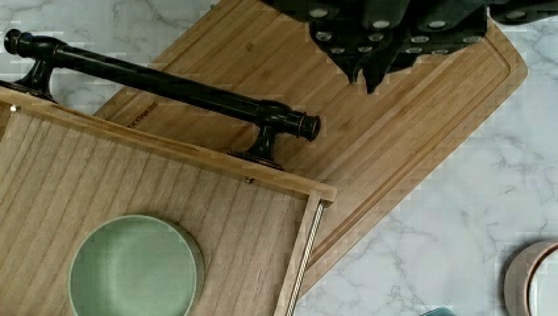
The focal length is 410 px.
What depth would a depth sensor at the camera report for the spot at pixel 502,70 in centimetres? Digits only. 43.5
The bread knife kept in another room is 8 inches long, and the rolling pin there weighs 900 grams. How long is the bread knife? 8 inches
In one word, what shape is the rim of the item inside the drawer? Round
What's the straight distance from the cutting board seen at 421,119 over to the green bowl seen at 134,266 in centimetres? Digits only. 33.0
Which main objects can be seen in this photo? Drawer with handle, bowl, wooden board, gripper
What distance separates the cutting board seen at 421,119 from the camera in centimetres? Digits only. 43.0
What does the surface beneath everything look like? White and grey marble
